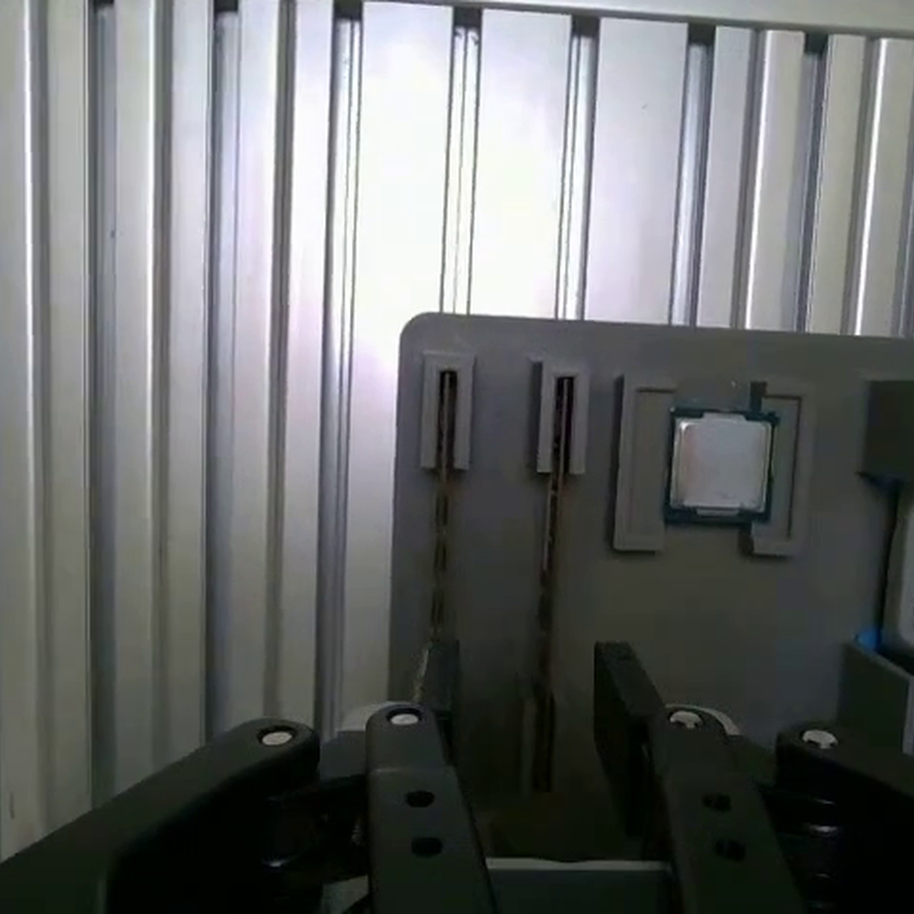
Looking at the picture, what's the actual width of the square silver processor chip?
1.2 in

